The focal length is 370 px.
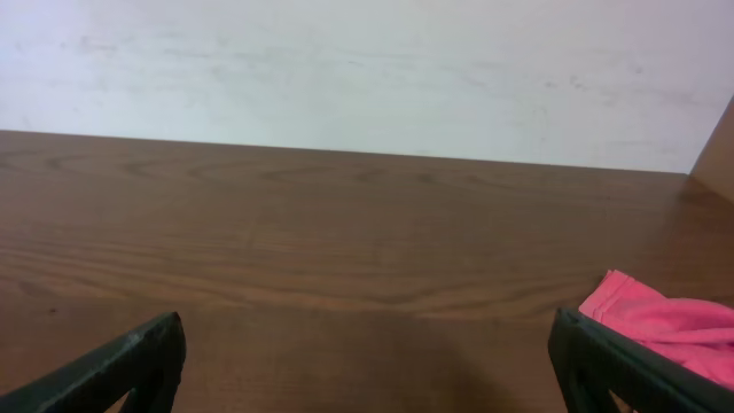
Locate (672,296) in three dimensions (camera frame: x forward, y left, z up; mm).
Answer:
(359, -302, -89)

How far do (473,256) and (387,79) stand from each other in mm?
300

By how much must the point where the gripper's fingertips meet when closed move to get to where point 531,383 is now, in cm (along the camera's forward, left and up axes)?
(17.5, -12.3, -9.6)

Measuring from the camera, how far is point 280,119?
587 mm

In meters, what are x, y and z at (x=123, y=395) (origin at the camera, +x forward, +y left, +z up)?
(0.073, 0.048, -0.038)

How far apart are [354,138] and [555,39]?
32.3 cm

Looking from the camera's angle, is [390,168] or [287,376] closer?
[287,376]

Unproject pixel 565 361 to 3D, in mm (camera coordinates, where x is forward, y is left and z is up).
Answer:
(88, -48, -38)

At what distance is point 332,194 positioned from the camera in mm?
488

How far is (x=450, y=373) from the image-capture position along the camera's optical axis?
0.273 m

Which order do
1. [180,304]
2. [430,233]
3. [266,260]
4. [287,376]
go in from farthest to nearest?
[430,233] > [266,260] > [180,304] > [287,376]

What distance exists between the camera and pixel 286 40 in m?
0.530

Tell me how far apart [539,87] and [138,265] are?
0.571 meters

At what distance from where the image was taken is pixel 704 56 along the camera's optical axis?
52.9 centimetres

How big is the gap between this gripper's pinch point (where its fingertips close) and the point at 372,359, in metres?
0.202

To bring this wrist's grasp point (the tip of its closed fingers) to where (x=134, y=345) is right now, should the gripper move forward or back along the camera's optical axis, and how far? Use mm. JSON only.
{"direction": "back", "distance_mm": 19}

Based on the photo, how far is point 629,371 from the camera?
2.68 inches

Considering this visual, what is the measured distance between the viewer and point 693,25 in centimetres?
51.0

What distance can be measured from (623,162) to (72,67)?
882 millimetres

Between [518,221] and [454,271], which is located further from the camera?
[518,221]

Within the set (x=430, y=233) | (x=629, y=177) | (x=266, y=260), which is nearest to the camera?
(x=266, y=260)

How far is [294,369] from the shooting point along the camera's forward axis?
0.880 ft

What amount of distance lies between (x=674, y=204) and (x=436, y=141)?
0.352 meters

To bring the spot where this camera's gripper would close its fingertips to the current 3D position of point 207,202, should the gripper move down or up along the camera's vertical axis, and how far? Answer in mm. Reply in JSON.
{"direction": "up", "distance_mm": 38}

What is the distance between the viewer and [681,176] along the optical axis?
2.013 feet

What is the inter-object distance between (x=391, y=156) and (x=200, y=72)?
319 millimetres
